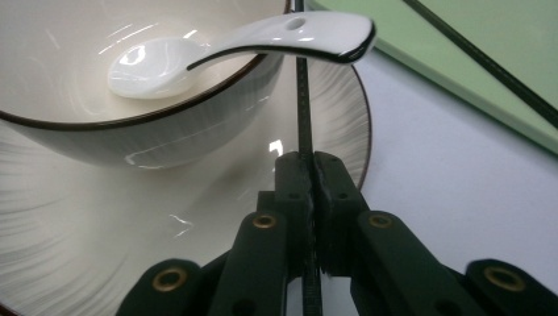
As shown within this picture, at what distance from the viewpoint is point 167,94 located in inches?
5.37

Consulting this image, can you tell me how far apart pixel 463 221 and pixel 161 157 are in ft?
0.47

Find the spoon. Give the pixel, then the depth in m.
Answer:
(238, 49), 0.089 m

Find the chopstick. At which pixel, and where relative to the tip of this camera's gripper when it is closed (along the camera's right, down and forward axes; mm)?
[303,107], offset (0, -28, 3)

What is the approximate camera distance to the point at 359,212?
7.7 cm

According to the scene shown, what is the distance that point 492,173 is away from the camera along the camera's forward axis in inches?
6.05

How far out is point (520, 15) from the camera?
0.700 ft

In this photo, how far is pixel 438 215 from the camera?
0.466 ft

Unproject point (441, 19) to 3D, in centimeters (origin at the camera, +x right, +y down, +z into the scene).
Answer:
(11.9, -10.2, 20.8)

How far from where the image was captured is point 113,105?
0.14 meters

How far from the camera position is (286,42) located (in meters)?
0.08

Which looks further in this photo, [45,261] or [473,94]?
[473,94]

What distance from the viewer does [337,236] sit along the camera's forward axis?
7.8cm

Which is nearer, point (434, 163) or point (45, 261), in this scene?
point (45, 261)

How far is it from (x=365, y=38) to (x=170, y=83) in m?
0.10

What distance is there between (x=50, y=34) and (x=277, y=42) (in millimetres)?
111

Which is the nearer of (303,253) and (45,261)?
(303,253)

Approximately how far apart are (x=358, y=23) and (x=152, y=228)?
0.12m

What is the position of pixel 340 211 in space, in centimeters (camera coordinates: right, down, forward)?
(1.6, 1.4, 7.6)
